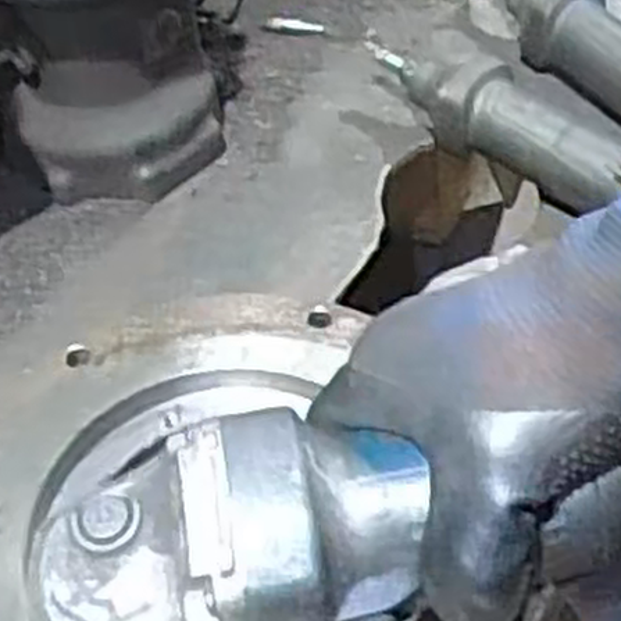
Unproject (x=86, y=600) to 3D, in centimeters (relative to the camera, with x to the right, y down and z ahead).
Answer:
(-6.6, 8.5, 32.9)

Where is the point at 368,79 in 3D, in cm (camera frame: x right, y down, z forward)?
(4.8, -19.0, 90.2)

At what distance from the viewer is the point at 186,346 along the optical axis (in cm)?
49.6

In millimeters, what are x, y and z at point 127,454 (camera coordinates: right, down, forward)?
(-80, 63, 485)

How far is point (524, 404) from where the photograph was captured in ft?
0.97

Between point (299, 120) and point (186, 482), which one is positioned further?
point (299, 120)

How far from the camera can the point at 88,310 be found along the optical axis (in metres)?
0.76

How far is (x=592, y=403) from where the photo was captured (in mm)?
297

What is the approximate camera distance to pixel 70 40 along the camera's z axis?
29.47 inches

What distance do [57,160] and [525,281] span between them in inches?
21.98

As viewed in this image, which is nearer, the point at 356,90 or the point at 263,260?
the point at 263,260

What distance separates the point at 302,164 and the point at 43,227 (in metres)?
0.20

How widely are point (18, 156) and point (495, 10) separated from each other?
0.42 m

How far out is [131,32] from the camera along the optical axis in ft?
2.47

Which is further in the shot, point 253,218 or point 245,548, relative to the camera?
point 253,218

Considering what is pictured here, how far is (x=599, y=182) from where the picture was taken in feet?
2.47

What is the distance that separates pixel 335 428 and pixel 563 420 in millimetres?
79

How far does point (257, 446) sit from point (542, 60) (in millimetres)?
618

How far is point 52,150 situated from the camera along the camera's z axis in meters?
0.81

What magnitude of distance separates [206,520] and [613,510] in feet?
0.38

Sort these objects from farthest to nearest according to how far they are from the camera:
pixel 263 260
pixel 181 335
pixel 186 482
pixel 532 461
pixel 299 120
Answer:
pixel 299 120, pixel 263 260, pixel 181 335, pixel 186 482, pixel 532 461

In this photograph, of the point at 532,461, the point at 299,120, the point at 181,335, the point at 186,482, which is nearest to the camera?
the point at 532,461

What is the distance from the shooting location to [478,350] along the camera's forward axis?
12.20 inches
